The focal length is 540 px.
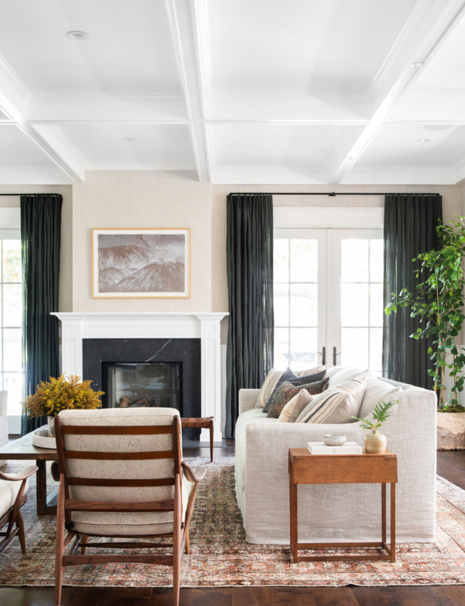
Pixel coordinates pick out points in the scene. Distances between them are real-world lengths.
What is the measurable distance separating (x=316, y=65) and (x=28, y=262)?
3726mm

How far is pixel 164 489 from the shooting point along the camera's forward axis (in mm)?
2353

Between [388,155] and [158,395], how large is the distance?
3.41 m

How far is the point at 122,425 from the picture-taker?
228 centimetres

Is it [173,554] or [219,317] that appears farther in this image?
[219,317]

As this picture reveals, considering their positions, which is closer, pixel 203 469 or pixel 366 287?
pixel 203 469

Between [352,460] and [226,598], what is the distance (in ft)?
2.80

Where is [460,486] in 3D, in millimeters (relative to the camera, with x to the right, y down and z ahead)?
(1661, 1339, 3961)

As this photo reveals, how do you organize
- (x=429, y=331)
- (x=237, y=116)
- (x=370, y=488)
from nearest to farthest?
(x=370, y=488) → (x=237, y=116) → (x=429, y=331)

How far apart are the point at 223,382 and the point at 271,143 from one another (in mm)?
2514

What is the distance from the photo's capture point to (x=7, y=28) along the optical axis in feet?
10.2

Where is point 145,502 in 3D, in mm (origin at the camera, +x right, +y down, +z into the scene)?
(-378, 863, 2349)

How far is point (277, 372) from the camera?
457 cm

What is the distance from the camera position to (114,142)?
4978 millimetres

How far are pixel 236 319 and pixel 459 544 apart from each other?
3.30m

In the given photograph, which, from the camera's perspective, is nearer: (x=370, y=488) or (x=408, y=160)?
(x=370, y=488)

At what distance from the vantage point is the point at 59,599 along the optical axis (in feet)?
7.38

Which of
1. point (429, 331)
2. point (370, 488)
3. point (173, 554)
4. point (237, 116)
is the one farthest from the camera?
point (429, 331)

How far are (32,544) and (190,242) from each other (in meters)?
3.44

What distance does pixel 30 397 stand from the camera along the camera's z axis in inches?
135

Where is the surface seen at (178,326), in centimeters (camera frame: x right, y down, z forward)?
(-56, 25, 568)

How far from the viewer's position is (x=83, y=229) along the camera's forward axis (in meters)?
5.67

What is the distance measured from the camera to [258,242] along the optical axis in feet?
19.1
